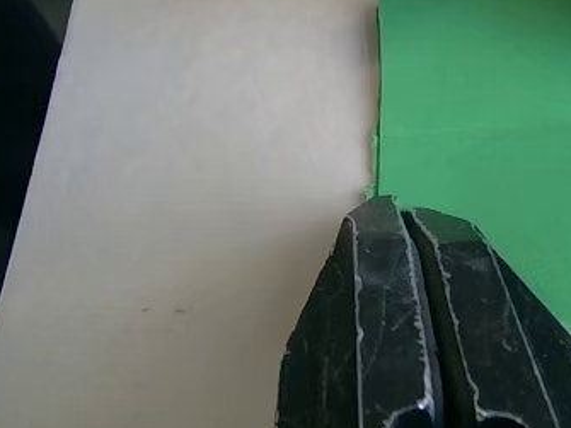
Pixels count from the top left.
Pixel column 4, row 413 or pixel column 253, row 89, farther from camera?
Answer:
Pixel column 253, row 89 is further.
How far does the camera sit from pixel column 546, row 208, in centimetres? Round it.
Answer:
Maybe 10 centimeters.
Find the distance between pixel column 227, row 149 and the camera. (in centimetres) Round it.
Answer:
12 centimeters, roughly.
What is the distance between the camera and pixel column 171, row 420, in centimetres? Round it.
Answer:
About 10 centimeters from the camera.
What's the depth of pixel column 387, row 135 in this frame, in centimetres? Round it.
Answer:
It's 11 centimeters away.
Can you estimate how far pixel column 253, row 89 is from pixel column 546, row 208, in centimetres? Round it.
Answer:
~6 centimeters
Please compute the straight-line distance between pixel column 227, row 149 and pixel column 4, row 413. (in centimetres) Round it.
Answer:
Roughly 5 centimeters.
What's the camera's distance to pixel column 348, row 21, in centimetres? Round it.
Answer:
Approximately 13 centimeters.
